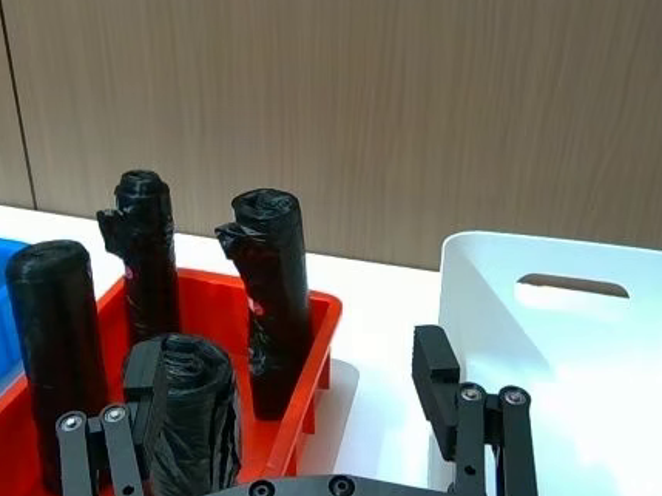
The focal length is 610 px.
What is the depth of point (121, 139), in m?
0.691
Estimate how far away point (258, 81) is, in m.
0.615
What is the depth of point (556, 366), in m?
0.468
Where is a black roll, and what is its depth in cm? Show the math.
Pixel: (50, 275)
Edges: (25, 372), (103, 360)
Size in pixels = √((103 - 25)² + (372 - 360)²) = 79 px
Actual size ≈ 4.3 cm
Distance from the camera = focal length · actual size / size in pixels = 610 · 4.3 / 79 = 33.2 cm
